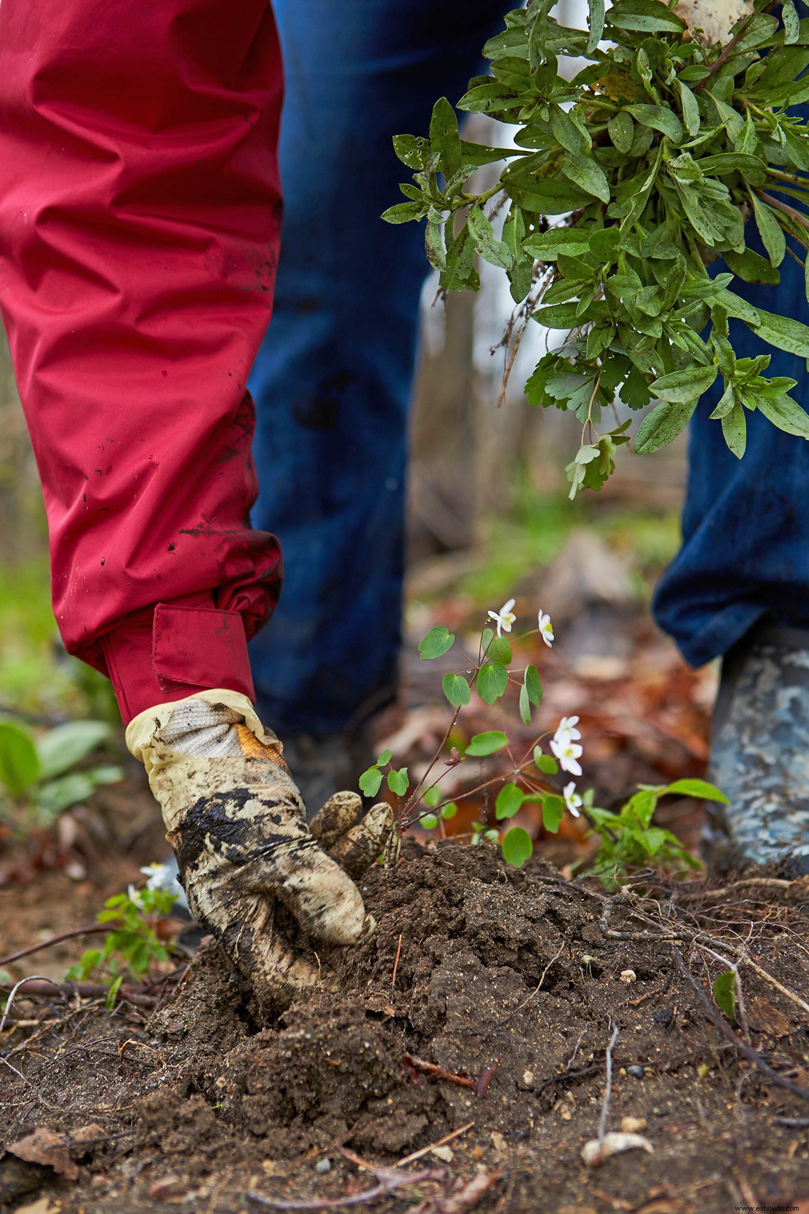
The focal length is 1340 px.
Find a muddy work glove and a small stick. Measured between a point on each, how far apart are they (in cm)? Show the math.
Muddy work glove: at (255, 839), depth ≈ 85.0 cm
Small stick: at (608, 1087), depth ≈ 77.3 cm
Offset across the image ≈ 24.9 cm
Depth offset = 85.0 - 77.3 = 7.7 cm
Total distance = √(offset across the image² + depth offset²) = √(24.9² + 7.7²) = 26.1 cm
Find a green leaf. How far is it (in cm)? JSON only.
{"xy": [546, 196], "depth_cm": 86.4}
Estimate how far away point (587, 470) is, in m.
0.886
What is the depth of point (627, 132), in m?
0.839
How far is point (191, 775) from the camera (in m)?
0.873
